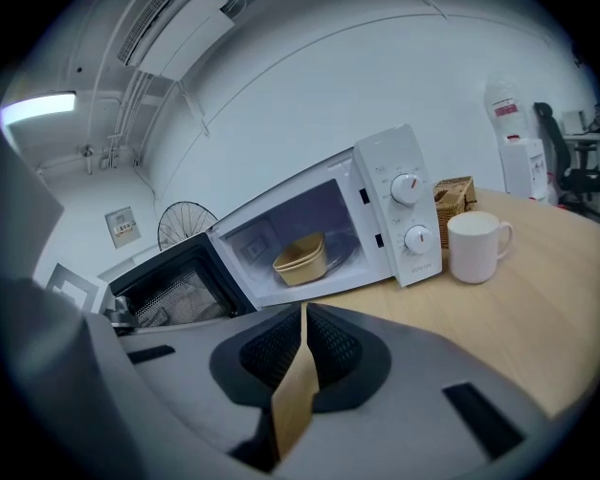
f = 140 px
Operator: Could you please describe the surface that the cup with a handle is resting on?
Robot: It is resting on a light wood-coloured tabletop.
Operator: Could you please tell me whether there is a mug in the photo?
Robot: Yes, there is.
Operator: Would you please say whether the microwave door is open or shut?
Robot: The microwave door is open.
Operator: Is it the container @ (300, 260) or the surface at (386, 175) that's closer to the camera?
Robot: the surface at (386, 175)
